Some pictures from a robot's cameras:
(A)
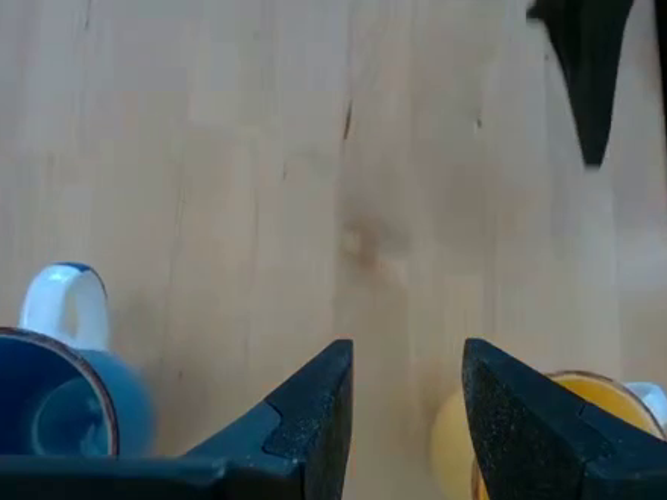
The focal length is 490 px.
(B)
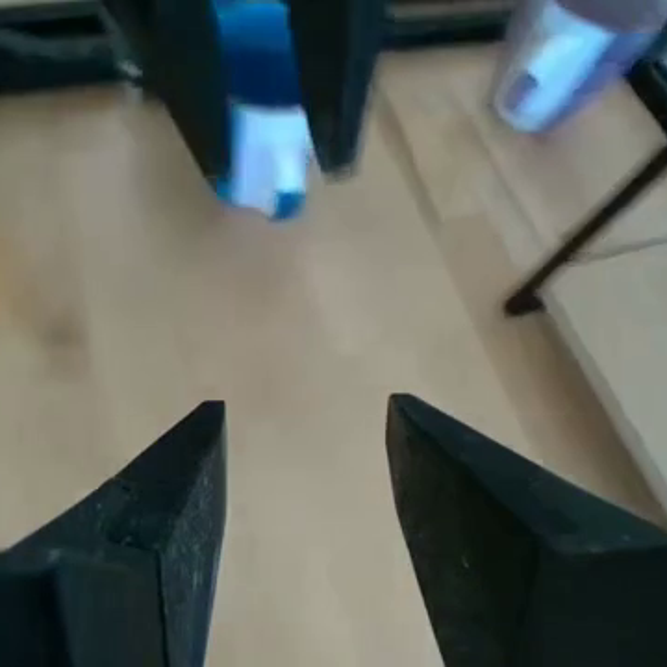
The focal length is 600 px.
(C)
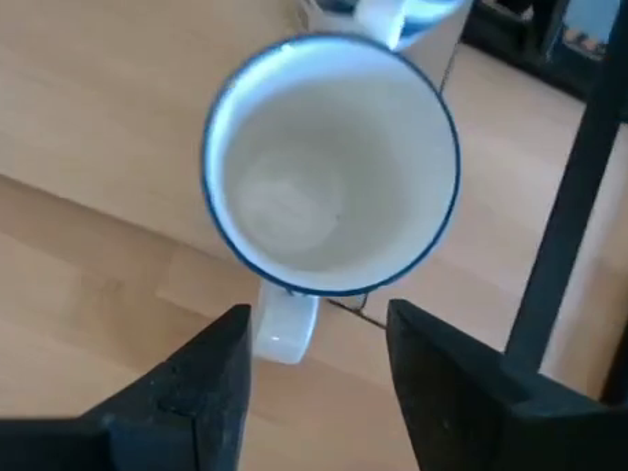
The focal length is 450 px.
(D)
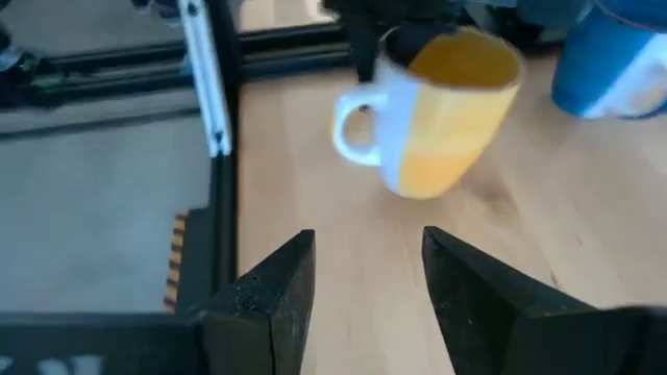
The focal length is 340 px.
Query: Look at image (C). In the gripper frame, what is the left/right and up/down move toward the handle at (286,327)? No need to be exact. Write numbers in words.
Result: zero inches left / one inch down
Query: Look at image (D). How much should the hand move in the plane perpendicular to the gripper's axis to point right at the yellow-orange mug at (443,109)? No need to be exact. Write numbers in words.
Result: two inches right / one inch up
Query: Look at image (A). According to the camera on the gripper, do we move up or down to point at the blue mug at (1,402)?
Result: down
